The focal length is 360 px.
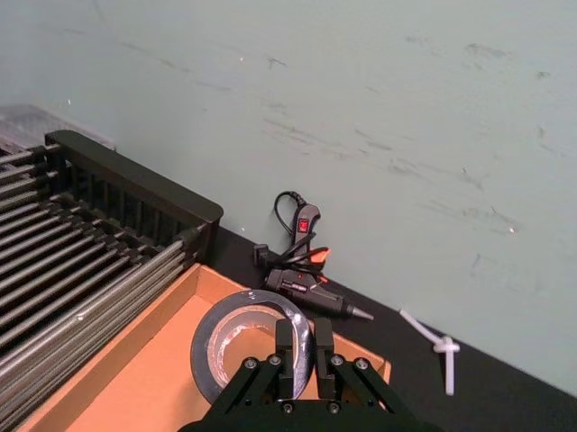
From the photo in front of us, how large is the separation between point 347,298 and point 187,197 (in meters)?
0.20

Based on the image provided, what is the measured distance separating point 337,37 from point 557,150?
214 millimetres

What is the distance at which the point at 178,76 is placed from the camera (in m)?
0.41

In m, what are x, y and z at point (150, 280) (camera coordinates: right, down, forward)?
(-0.113, 0.047, 0.283)

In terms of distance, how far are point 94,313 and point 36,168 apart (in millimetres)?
229

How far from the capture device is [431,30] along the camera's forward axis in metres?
0.29

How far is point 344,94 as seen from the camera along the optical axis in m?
0.34

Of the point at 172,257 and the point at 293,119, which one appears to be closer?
the point at 172,257

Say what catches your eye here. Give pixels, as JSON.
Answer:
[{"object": "roll", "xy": [241, 342]}]

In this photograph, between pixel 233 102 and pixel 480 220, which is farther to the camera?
pixel 233 102

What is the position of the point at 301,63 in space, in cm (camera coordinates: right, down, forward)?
(1.0, -15.5, 34.5)

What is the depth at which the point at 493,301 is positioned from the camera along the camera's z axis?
37.6 cm

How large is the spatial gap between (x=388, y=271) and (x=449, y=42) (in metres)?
0.24

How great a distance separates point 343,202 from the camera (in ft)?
1.28

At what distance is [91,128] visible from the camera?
49.4cm

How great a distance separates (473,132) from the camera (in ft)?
1.03

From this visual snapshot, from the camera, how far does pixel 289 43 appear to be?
34.2 centimetres

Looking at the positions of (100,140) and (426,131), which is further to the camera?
(100,140)
